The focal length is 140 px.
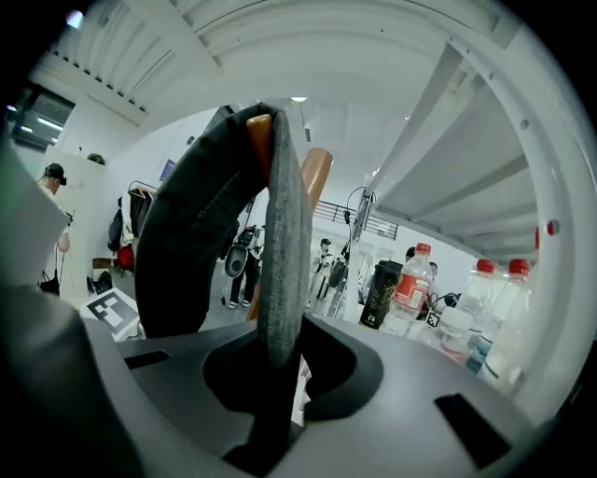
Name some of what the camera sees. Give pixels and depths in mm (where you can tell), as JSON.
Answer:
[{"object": "dark cup", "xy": [380, 293], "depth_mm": 309}, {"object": "grey padded strap", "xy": [283, 252]}]

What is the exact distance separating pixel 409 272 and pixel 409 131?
0.280 metres

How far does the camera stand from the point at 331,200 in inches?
214.82

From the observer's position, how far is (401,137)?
0.222 m

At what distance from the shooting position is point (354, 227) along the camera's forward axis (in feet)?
1.701

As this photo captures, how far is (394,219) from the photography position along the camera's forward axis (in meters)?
0.513

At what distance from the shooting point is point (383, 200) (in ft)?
1.419

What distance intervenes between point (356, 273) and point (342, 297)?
0.166m

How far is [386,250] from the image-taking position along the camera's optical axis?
5160mm

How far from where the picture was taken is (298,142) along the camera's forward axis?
169.25 inches

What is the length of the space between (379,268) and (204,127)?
3637mm

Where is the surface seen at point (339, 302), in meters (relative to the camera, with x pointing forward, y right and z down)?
(0.518, 0.155, 0.238)

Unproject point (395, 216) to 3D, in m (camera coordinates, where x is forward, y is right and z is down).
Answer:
(0.502, 0.385, -0.101)

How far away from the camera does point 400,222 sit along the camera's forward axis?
1.678 feet
